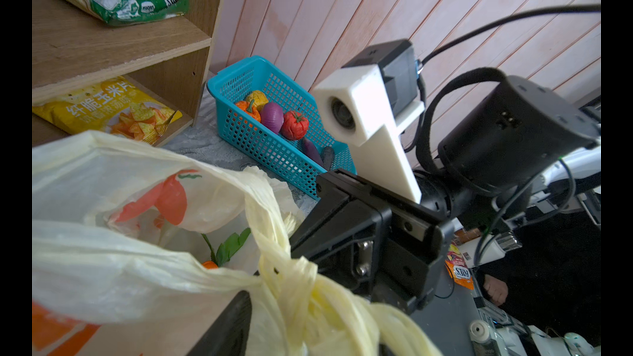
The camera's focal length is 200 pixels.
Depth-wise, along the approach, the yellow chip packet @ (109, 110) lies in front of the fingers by twenty-five centimetres.
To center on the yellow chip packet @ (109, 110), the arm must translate left.
